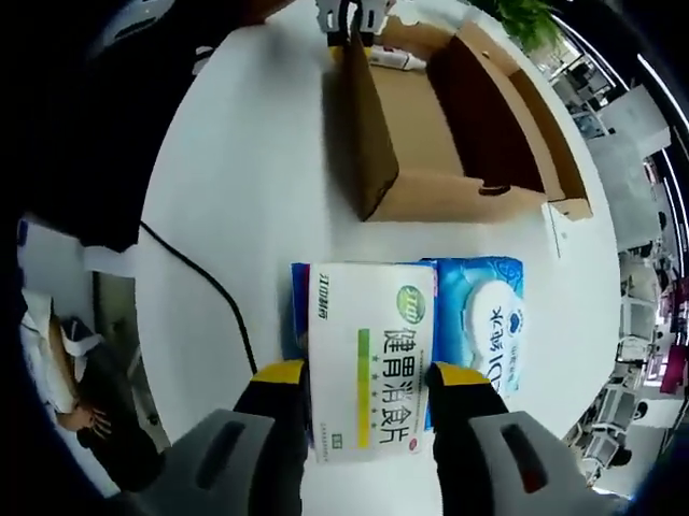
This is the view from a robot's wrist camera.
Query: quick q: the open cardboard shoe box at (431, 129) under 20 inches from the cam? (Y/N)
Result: Y.
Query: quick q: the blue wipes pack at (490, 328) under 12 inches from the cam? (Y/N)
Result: Y.
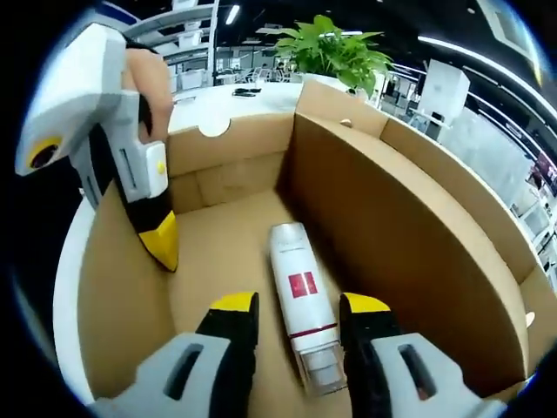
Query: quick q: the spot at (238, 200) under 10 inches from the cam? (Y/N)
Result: Y.
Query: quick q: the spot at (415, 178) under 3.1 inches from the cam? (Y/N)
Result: N.
